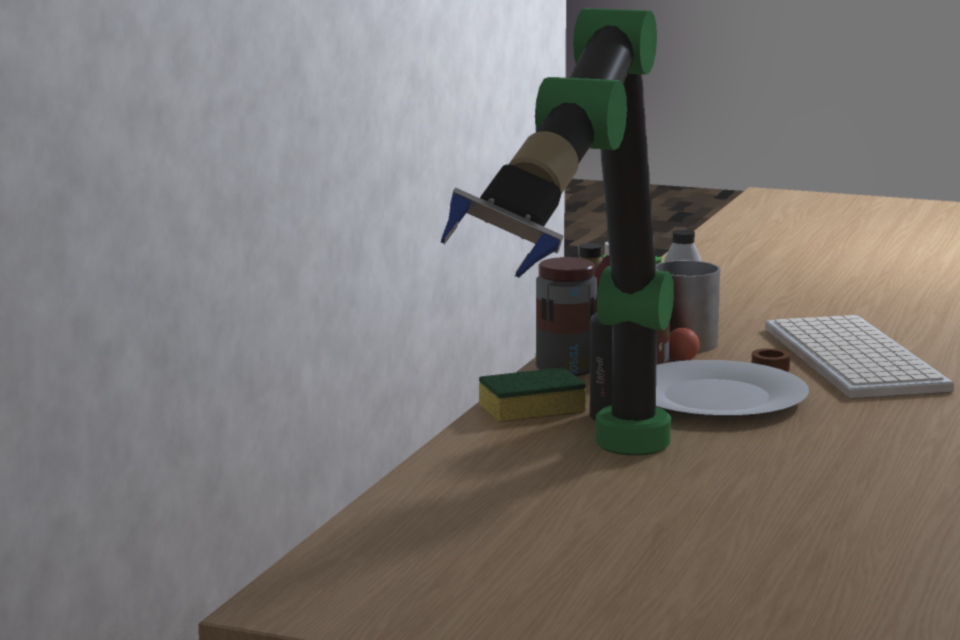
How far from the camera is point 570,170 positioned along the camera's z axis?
1599mm

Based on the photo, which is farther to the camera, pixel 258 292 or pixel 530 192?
pixel 258 292

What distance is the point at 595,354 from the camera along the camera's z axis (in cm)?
207.3

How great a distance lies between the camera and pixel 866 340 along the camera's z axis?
2350 mm

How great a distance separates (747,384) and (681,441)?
216mm

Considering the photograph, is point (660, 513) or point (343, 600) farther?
point (660, 513)

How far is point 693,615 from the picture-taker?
1601 mm

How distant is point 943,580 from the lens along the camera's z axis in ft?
5.481

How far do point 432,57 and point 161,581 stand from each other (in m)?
1.000

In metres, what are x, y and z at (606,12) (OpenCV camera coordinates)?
(0.123, -0.300, 1.809)

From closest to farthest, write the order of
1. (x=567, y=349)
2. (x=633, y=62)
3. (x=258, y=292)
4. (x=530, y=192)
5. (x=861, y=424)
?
(x=530, y=192)
(x=633, y=62)
(x=861, y=424)
(x=567, y=349)
(x=258, y=292)

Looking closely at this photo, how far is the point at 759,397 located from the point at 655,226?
13.668ft

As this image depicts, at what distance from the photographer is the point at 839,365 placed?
2.247m

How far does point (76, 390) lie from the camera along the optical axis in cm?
202.8

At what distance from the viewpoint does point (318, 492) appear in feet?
8.620

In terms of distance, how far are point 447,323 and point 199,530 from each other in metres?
0.809

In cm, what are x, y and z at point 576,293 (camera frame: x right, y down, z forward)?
(11.6, -3.2, 223.0)
